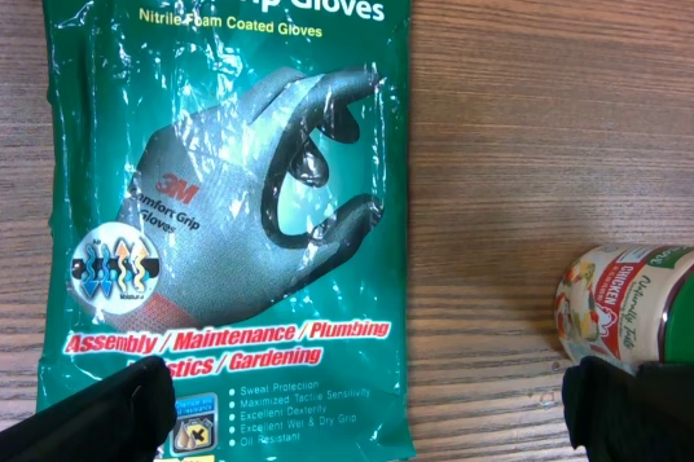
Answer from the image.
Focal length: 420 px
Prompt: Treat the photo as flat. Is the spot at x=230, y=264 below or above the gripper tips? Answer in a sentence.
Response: In the photo, the spot at x=230, y=264 is above the gripper tips.

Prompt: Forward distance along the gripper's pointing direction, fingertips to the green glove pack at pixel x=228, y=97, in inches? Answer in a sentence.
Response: Ignoring sideways offset, the green glove pack at pixel x=228, y=97 is ahead of the fingertips along the approach axis by 3.5 inches.

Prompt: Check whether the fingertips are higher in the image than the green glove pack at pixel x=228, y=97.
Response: No.

